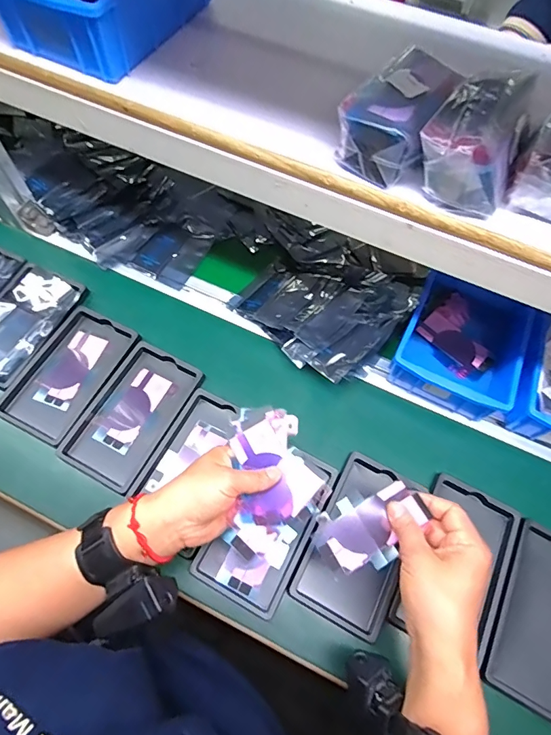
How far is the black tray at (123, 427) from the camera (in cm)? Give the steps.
Endpoints: (171, 356), (91, 476)
Actual size ≈ 16.5 cm
Apparent size = √((171 − 91)² + (476 − 356)²) = 144 px
Focal length ≈ 420 px
Depth = focal length × actual size ÷ apparent size = 420 × 16.5 ÷ 144 = 48.1 cm
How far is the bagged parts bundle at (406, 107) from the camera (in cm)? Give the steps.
Endpoints: (423, 51), (356, 175)
Actual size ≈ 11.3 cm
Apparent size = √((423 − 356)² + (175 − 51)²) = 141 px
Depth = focal length × actual size ÷ apparent size = 420 × 11.3 ÷ 141 = 33.7 cm
